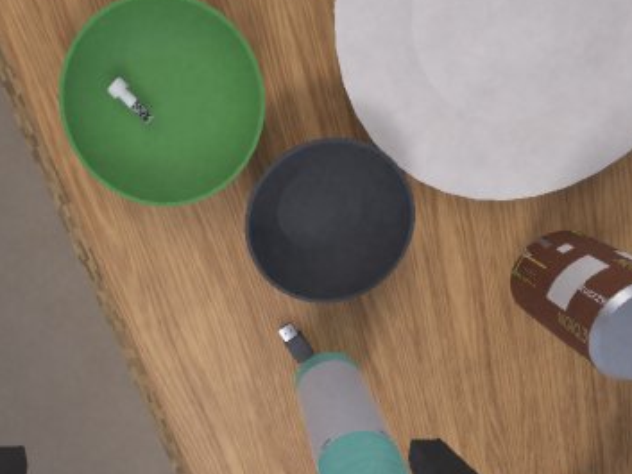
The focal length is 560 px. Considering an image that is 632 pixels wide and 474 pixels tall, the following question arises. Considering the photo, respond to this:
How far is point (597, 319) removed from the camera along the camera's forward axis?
0.382 metres

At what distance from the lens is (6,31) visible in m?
0.363

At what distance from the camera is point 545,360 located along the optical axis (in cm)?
51.6

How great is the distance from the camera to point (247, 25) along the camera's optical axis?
1.288 ft

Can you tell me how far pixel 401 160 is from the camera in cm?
42.2

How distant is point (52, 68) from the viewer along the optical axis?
375 mm

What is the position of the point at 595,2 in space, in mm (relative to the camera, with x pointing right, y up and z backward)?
(182, 154, -429)

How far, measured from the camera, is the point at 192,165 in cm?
40.3

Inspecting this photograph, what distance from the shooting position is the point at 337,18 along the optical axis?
38.6 cm

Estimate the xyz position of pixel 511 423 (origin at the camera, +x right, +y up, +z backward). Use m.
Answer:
(0.173, -0.170, -0.531)
